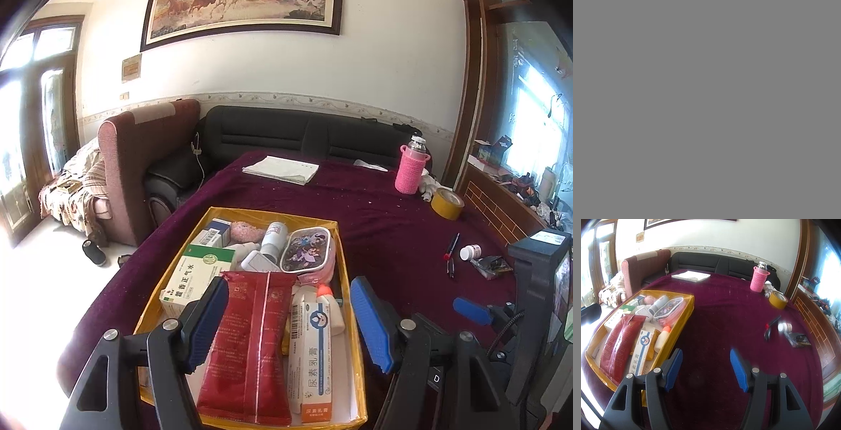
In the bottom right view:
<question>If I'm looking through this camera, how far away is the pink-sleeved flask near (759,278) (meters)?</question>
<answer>around 0.440 m</answer>
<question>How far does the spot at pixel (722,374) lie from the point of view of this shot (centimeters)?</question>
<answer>around 17.5 cm</answer>
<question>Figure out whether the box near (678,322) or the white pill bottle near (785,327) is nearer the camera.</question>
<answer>the box</answer>
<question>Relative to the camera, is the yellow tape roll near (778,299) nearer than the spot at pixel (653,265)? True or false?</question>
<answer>true</answer>
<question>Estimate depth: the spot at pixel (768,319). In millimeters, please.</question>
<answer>around 324 mm</answer>
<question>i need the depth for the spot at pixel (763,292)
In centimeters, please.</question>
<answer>around 50.1 cm</answer>
